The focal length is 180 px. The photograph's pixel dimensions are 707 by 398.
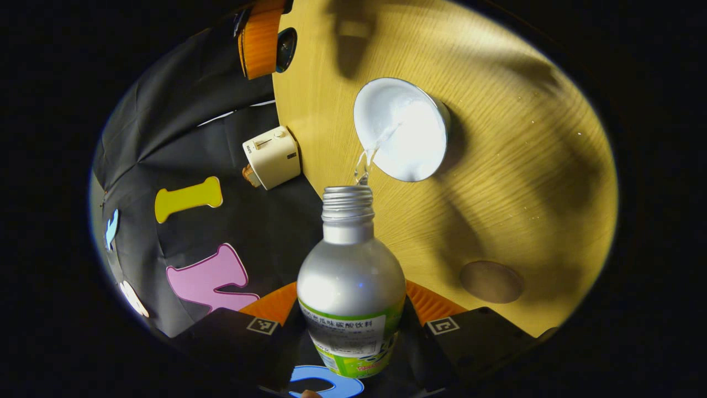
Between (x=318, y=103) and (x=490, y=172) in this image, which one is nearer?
(x=490, y=172)

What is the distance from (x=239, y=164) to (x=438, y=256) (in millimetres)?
758

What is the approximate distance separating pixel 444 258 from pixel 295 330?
0.223m

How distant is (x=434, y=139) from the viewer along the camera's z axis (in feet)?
0.303

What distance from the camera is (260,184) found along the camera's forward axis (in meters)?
0.601

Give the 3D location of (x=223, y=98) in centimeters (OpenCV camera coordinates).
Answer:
(-48.0, -43.1, 40.8)

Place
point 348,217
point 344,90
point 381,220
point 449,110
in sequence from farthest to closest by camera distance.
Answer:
point 381,220, point 344,90, point 449,110, point 348,217

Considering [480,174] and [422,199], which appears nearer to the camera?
[480,174]

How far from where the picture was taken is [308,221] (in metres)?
0.567

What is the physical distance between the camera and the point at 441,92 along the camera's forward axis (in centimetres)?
10.0

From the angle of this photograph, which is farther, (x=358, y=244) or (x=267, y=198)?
(x=267, y=198)

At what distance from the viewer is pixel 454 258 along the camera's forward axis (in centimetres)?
20.1

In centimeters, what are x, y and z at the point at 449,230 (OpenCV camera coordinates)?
(11.6, 4.0, 18.7)

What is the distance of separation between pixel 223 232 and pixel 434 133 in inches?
23.20

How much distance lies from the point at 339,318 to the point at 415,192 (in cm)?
18.3

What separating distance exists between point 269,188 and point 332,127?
43.3 cm

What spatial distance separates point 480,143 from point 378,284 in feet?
0.426

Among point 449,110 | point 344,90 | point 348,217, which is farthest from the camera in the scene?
point 344,90

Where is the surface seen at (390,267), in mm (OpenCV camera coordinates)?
(20, 39, 84)

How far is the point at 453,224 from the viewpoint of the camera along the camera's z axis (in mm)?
178

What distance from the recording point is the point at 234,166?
0.602 m

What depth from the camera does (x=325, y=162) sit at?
0.413 m

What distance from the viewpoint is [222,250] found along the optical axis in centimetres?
39.7
